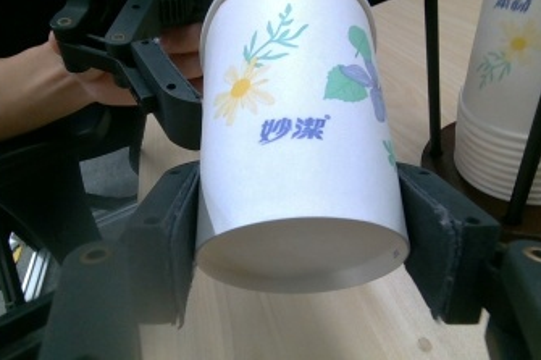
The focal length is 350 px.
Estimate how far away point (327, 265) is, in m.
0.082
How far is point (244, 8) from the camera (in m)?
0.087
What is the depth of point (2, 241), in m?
1.159
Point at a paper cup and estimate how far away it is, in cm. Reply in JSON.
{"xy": [302, 233], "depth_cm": 6.6}
